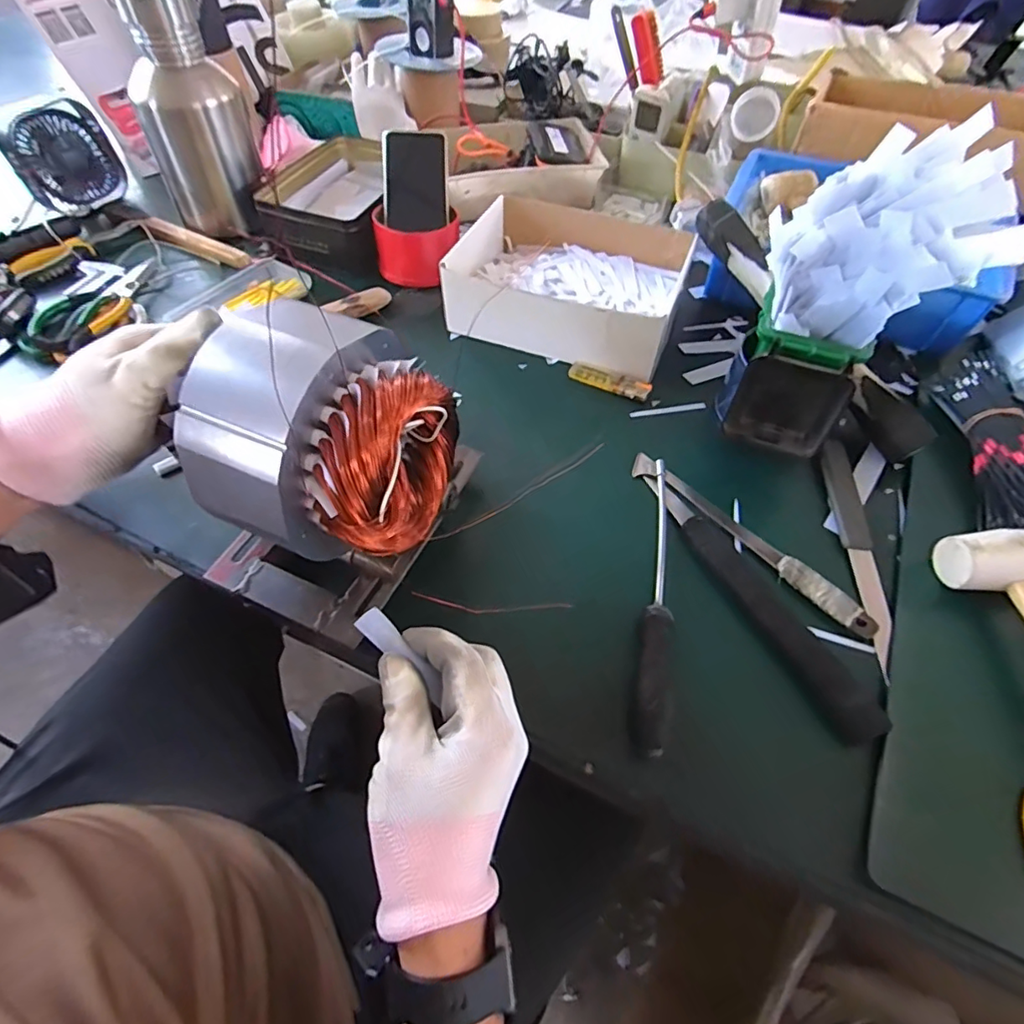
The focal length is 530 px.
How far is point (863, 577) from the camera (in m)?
0.440
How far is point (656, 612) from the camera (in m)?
0.408
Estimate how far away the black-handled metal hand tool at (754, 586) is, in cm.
41.9
